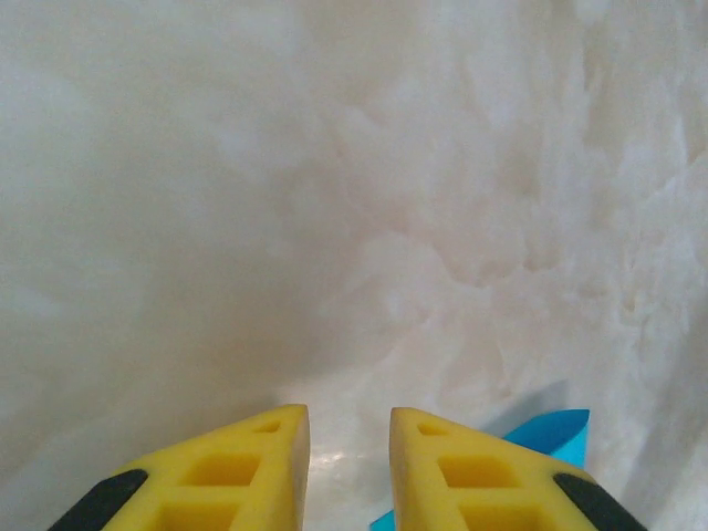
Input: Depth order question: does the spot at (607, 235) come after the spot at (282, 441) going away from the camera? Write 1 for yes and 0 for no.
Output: 1
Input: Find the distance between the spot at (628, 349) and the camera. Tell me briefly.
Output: The camera is 19.5 cm from the spot at (628, 349).
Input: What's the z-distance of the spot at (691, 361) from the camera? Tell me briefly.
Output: Around 24.1 cm.
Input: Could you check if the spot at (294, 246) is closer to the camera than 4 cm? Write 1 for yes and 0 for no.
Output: 0
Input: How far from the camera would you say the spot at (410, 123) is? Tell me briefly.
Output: The camera is 10.8 cm from the spot at (410, 123).
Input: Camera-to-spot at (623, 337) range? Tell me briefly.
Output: About 19.0 cm.
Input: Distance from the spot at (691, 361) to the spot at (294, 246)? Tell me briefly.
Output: Around 25.7 cm, point to point.
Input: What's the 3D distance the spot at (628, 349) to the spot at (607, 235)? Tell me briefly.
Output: Close to 6.1 cm.
